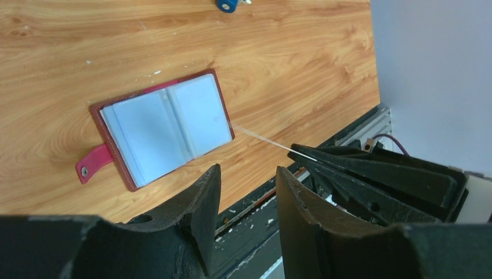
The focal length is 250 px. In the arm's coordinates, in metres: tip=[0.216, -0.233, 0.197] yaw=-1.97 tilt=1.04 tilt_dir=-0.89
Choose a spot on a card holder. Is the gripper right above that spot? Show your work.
Card holder: pixel (163, 124)
Where the gripper would land: (149, 152)
Gap right in the picture ≈ 0.016 m
Gap up in the picture ≈ 0.032 m
Picture right, in the arm's axes = (cos(yaw), sin(yaw)) = (cos(-1.97), sin(-1.97)) = (-0.389, -0.921)
Picture up, in the arm's axes = (-sin(yaw), cos(yaw)) = (0.921, -0.389)
Move = gap right × picture right + gap up × picture up = 0.016 × (-0.389, -0.921) + 0.032 × (0.921, -0.389) = (0.023, -0.027) m
Target = tip + move = (0.216, -0.233) + (0.023, -0.027) = (0.239, -0.260) m
Distance to move = √(0.023² + (-0.027)²) = 0.035 m
Lined up (within 0.02 m)? 0.035 ≥ 0.02, so no
